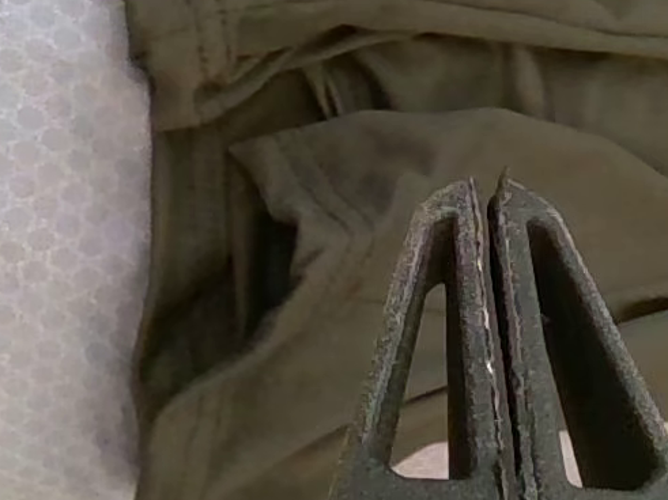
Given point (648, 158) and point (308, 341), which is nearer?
point (308, 341)

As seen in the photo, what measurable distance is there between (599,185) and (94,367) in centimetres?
16.1

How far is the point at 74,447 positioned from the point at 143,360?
38mm

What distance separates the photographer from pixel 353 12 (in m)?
0.24

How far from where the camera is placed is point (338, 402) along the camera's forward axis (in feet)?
0.81

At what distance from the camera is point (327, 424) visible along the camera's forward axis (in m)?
0.25

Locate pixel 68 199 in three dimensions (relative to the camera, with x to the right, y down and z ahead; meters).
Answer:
(-0.070, -0.014, 0.245)

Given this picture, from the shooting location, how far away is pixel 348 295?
0.791 feet

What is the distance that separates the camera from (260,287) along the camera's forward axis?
0.824 feet

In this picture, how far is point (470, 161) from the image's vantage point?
253 mm

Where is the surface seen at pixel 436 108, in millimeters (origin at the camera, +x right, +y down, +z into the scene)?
(31, -42, 264)

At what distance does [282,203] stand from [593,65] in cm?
11.8

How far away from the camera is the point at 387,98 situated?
26.2 cm

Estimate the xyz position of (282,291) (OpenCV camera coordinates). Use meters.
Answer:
(-0.014, 0.011, 0.244)

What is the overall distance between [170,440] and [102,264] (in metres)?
0.05

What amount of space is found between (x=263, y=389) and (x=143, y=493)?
42 mm

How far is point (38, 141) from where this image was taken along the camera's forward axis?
240 mm

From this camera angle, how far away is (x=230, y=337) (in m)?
0.25

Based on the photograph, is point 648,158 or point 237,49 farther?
point 648,158

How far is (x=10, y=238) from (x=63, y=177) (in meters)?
0.02

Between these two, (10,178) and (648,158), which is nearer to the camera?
(10,178)
